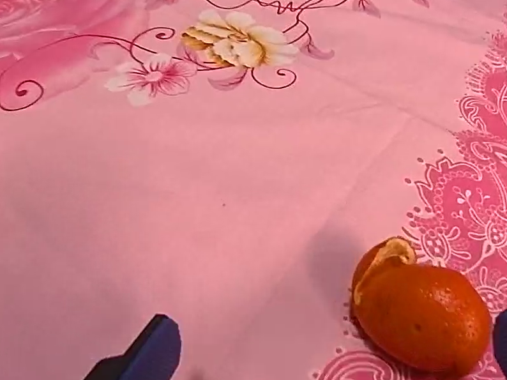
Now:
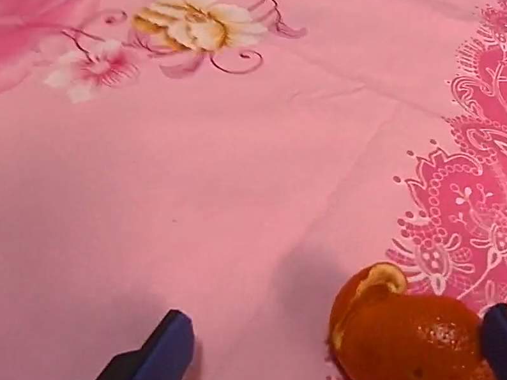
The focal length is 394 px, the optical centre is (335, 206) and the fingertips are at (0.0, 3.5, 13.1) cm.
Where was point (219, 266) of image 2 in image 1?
[254, 243]
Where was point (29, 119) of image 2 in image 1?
[92, 117]
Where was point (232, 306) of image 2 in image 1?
[265, 274]
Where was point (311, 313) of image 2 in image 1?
[333, 283]
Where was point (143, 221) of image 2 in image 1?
[193, 206]
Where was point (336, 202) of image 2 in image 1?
[355, 196]
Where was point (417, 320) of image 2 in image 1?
[420, 284]
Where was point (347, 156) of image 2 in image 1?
[365, 160]
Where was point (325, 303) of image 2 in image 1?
[348, 271]
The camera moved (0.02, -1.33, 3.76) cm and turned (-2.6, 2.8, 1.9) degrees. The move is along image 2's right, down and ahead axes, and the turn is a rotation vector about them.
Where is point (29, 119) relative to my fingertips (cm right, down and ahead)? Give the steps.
Same point in image 1: (92, 117)
Lens distortion: too large to triangulate
Estimated depth: about 15.9 cm
Right of the camera: about -16.3 cm
Down from the camera: about -4.6 cm
Offset = (right, down, depth) - fingertips = (-16.3, -4.6, 15.9) - (0.0, 3.5, 13.1) = (-16.3, -8.1, 2.8) cm
Between the fingers? no
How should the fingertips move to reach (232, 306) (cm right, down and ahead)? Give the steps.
Same point in image 1: (265, 274)
Lens distortion: too large to triangulate
Estimated depth: about 13.8 cm
Right of the camera: about -3.8 cm
Down from the camera: about 3.7 cm
Offset = (right, down, depth) - fingertips = (-3.8, 3.7, 13.8) - (0.0, 3.5, 13.1) = (-3.8, 0.2, 0.7) cm
Between the fingers? maybe
